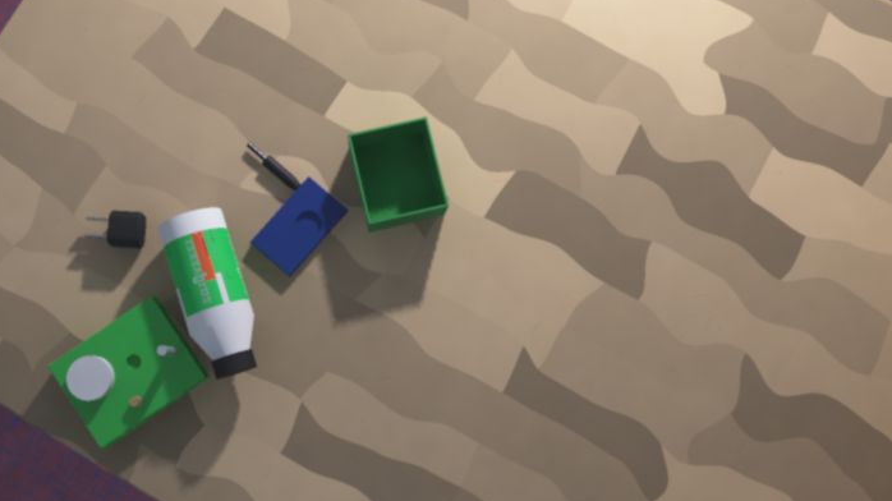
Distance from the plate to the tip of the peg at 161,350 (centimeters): 3.7
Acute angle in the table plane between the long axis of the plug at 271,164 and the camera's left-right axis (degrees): 41
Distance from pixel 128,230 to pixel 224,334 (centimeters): 10.8
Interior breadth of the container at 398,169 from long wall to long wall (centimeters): 5.5
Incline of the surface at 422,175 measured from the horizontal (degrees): 0
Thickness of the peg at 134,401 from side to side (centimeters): 0.7
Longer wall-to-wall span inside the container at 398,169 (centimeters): 6.3
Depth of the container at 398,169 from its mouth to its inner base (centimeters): 3.7
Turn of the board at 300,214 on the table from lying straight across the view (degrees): 50
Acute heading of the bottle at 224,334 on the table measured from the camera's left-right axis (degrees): 71
